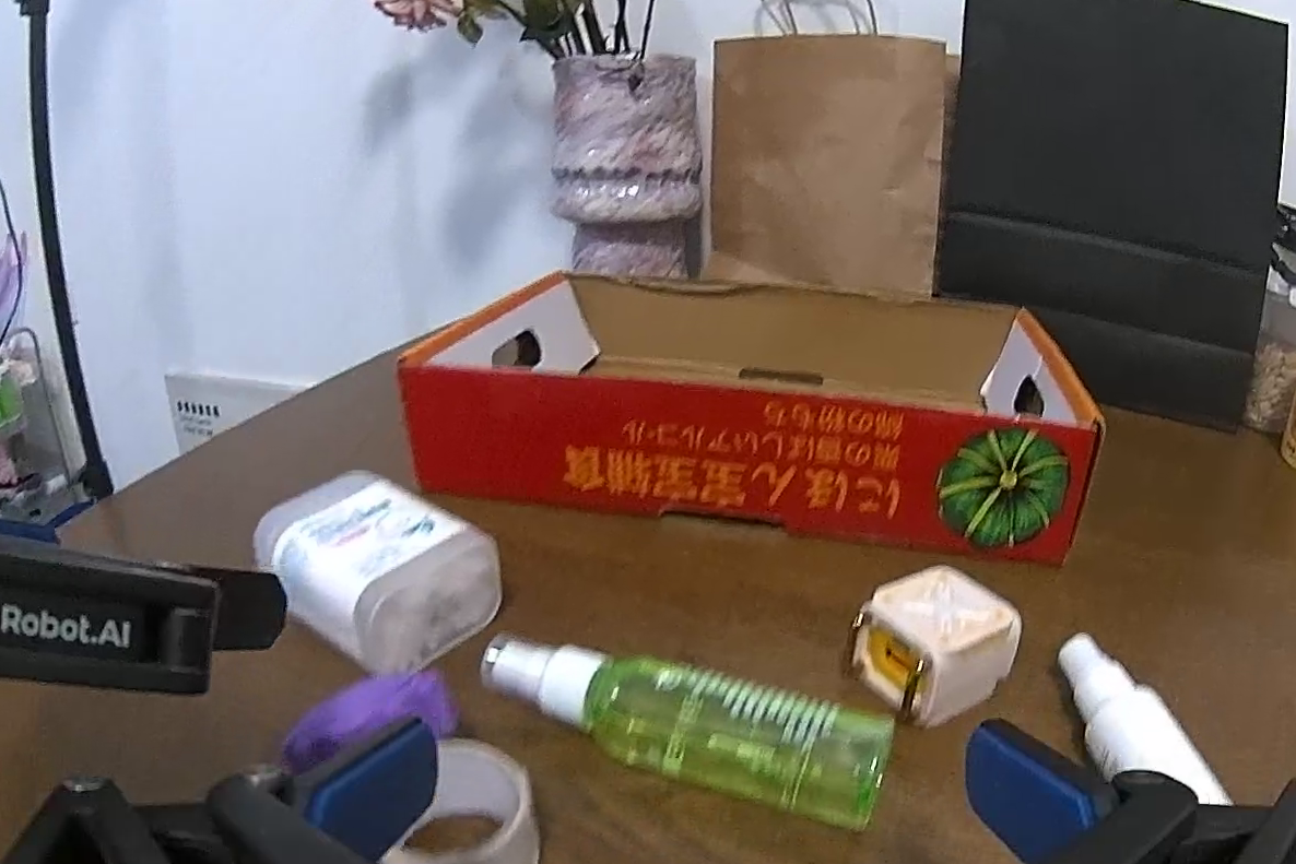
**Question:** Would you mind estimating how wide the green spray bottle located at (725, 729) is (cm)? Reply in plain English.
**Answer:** 3.4 cm or so.

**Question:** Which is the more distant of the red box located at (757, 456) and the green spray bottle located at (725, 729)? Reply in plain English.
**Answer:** That's the red box.

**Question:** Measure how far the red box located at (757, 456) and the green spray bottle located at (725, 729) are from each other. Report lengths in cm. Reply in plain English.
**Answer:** Around 16.3 cm.

